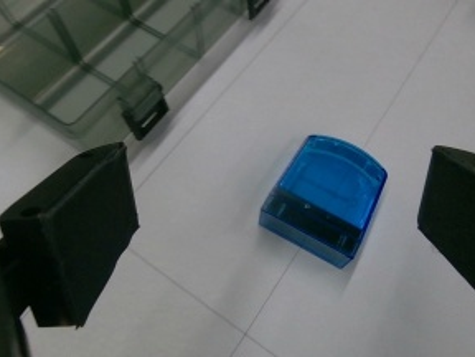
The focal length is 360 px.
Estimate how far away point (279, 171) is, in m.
0.207
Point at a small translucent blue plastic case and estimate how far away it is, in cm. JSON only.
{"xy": [319, 209], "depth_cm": 17.8}
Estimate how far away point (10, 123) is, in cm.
21.6
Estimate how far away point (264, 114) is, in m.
0.222
